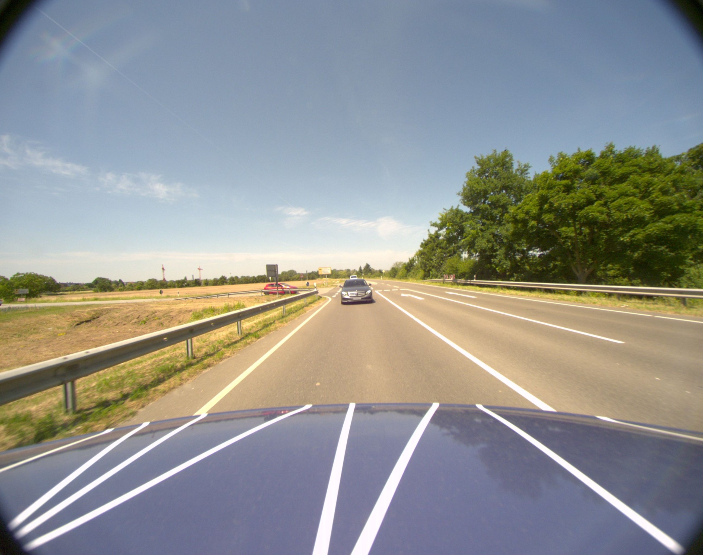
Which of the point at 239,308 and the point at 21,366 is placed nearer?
the point at 21,366

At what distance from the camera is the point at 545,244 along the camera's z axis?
630 inches

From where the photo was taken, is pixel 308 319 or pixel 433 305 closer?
pixel 308 319

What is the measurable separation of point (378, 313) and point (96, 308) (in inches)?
1313

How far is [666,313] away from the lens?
27.0ft

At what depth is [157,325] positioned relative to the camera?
69.4 feet

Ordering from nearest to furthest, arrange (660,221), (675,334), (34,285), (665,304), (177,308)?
(675,334) → (665,304) → (660,221) → (177,308) → (34,285)

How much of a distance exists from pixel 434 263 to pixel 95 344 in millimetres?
39596

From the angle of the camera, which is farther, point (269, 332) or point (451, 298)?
point (451, 298)

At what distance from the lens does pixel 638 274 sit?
12.5 meters

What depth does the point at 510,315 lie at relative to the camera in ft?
30.7

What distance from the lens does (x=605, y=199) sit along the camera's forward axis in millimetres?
12507

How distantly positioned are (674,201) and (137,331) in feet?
110

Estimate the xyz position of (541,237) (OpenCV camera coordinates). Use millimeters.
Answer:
(13056, -2955, 17119)

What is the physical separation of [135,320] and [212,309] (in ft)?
23.6

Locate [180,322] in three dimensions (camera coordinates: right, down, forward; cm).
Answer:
(-1469, 364, 2106)

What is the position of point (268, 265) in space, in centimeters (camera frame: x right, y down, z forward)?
(-843, -148, 2458)

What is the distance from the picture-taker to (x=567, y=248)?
14498 mm

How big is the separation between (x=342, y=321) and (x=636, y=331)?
839 centimetres

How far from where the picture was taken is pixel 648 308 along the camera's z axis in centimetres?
900

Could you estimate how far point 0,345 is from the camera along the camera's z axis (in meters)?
17.2

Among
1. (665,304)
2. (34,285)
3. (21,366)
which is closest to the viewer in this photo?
(665,304)

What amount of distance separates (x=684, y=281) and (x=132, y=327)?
119 feet
